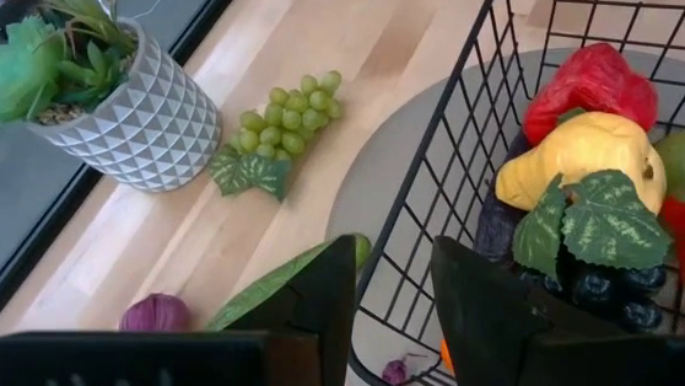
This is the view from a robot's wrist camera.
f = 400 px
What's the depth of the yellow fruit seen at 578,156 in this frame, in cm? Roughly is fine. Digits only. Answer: 21
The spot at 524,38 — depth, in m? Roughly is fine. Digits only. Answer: 0.39
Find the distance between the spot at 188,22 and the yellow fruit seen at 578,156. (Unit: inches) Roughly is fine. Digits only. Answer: 20
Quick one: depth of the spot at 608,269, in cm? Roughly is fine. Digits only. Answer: 19
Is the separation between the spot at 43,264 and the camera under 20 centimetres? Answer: No.
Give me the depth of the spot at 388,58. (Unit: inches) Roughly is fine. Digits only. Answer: 17
